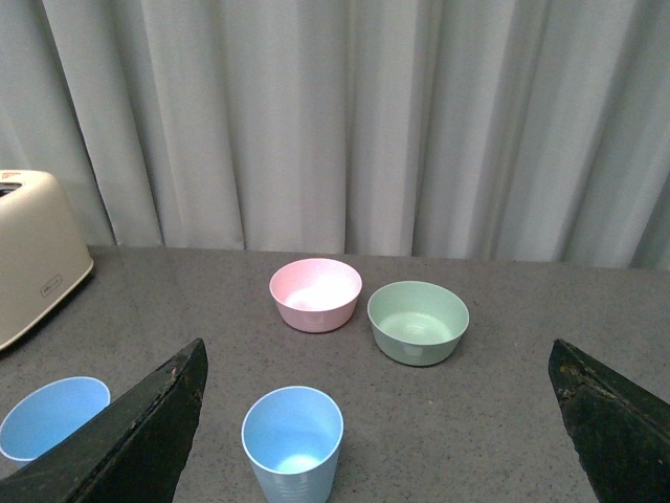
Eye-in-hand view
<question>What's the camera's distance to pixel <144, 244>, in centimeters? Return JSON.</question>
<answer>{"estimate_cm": 73.0}</answer>
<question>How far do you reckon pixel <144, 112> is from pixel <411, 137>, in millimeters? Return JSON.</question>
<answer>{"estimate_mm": 397}</answer>
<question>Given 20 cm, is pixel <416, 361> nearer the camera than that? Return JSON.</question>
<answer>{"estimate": false}</answer>
